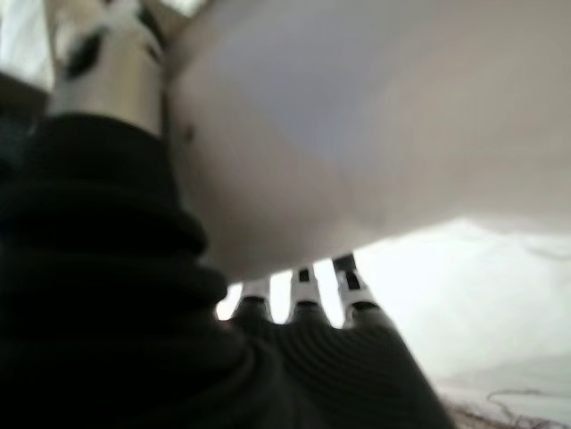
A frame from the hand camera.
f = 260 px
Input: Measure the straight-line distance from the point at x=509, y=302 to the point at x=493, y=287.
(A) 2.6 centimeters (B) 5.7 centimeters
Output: (A)
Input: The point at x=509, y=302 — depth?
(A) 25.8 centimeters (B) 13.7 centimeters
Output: (A)
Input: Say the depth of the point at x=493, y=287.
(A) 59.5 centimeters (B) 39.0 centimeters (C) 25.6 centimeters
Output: (C)
